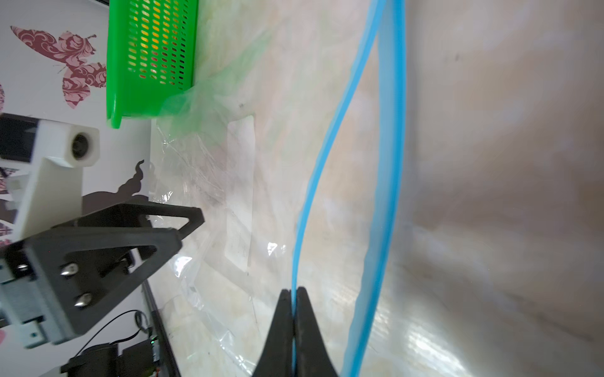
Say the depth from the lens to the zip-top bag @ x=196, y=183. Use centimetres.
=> 31.9 cm.
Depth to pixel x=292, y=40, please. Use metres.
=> 0.162 m.
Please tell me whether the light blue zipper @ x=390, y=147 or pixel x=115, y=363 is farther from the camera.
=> Pixel x=115, y=363.
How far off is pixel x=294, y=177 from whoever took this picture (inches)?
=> 6.2 in.
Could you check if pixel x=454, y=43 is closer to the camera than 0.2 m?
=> Yes.
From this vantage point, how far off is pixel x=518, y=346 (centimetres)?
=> 7.4 cm.
